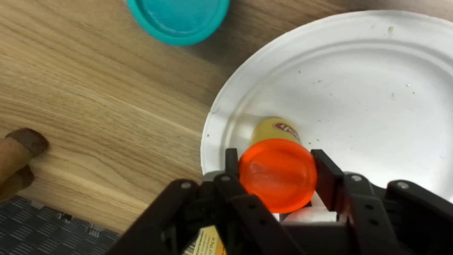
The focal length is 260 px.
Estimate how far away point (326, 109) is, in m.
0.195
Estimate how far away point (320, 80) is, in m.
0.185
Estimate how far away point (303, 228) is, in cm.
9.4
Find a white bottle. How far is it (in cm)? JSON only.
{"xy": [313, 215], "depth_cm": 16.4}
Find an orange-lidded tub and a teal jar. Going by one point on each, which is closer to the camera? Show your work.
Orange-lidded tub: pixel (277, 173), depth ≈ 16.3 cm
Teal jar: pixel (178, 17), depth ≈ 13.1 cm
Compare the depths: 13.1 < 16.3
Closer to the camera: teal jar
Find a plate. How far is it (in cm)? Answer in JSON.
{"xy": [371, 117], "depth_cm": 19.3}
